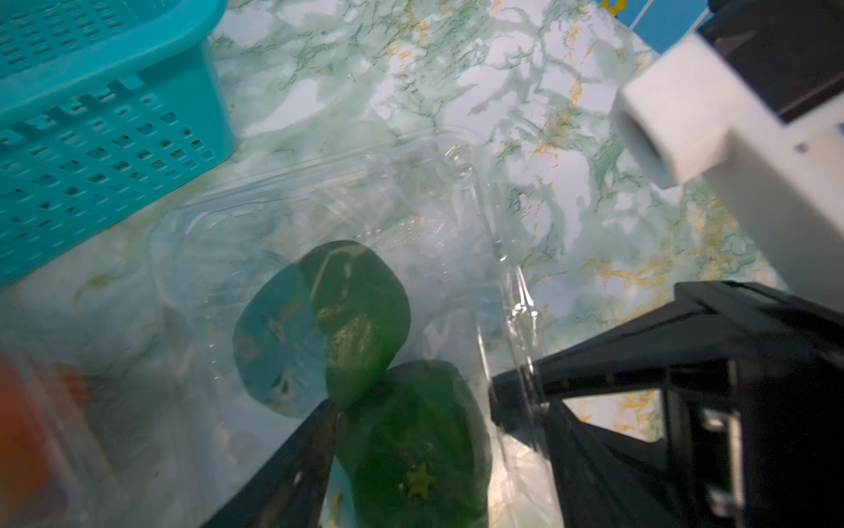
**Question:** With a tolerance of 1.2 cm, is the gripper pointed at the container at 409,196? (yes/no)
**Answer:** no

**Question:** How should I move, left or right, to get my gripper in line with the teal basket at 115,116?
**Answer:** Left, judging by the image.

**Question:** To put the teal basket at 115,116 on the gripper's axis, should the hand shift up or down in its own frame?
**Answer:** Move the gripper up.

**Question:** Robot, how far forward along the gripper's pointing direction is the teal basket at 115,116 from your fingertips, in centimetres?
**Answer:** Approximately 7.5 cm.

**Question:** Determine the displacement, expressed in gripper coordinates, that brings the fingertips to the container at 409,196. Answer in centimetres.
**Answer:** Move 2.0 cm left, 2.0 cm up and 15.0 cm forward.

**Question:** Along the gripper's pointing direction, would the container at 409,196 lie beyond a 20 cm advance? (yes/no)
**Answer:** no

